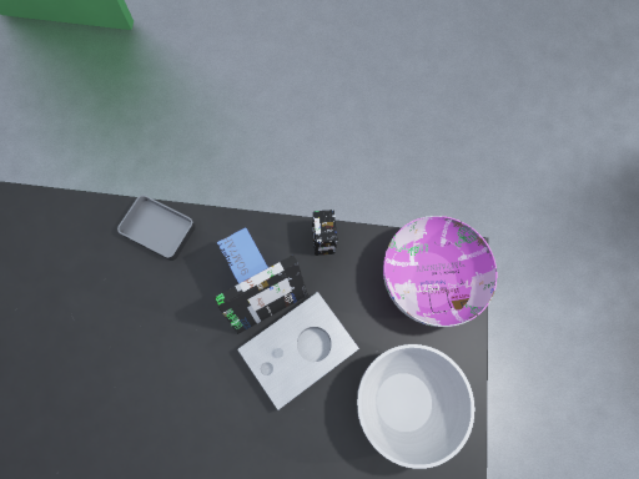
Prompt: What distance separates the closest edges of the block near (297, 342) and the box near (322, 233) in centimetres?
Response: 5.9 cm

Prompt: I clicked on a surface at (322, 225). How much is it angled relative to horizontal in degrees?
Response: 0 deg

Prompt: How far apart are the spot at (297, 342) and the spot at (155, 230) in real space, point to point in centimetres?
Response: 27.2 cm

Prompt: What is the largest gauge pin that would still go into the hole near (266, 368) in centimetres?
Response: 1.8 cm

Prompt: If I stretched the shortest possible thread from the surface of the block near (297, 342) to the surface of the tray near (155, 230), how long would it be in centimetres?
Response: 16.6 cm

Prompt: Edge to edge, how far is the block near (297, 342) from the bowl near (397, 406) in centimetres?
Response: 3.1 cm

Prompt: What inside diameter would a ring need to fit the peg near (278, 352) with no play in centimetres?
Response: 1.2 cm

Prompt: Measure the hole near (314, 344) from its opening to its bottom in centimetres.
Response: 2.3 cm

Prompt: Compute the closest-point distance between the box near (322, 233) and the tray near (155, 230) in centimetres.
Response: 17.7 cm

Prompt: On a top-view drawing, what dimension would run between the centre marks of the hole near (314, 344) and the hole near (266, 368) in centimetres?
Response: 7.2 cm

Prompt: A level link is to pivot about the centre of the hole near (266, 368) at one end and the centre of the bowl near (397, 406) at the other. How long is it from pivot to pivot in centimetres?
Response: 19.4 cm

